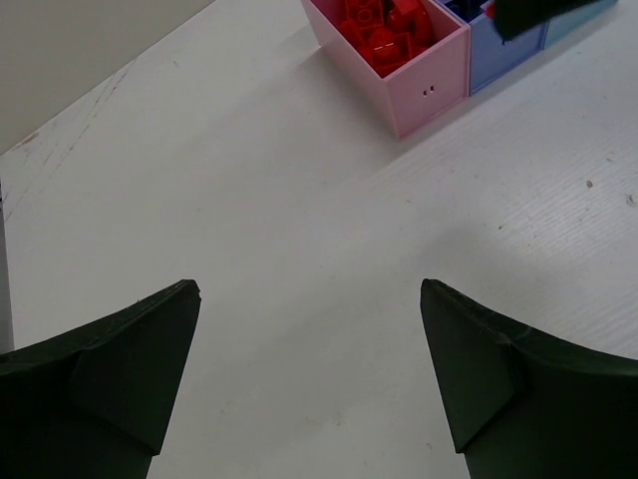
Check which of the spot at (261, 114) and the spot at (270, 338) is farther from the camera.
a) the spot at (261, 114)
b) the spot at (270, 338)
a

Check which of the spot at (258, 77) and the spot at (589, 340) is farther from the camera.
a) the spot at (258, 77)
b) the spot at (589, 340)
a

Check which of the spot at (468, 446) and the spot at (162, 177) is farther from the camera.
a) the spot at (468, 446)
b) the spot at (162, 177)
b

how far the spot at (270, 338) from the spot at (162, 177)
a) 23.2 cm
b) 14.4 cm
a

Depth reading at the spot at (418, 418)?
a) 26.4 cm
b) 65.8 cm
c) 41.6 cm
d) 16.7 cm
a

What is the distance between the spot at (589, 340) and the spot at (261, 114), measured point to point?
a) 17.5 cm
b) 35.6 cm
b

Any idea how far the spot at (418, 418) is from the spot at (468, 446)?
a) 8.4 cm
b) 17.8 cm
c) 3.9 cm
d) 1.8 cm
b

